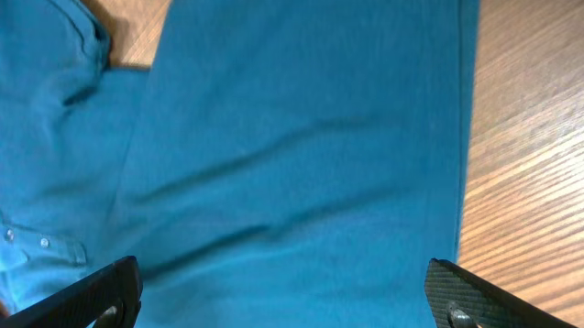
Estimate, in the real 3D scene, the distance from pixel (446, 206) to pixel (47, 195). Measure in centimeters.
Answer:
47.6 cm
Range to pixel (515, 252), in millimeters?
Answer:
256 mm
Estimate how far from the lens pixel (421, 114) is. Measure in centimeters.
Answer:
23.6 cm
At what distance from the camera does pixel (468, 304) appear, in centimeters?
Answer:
7.5 cm
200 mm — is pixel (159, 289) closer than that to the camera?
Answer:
nope
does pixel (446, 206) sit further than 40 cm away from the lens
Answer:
nope
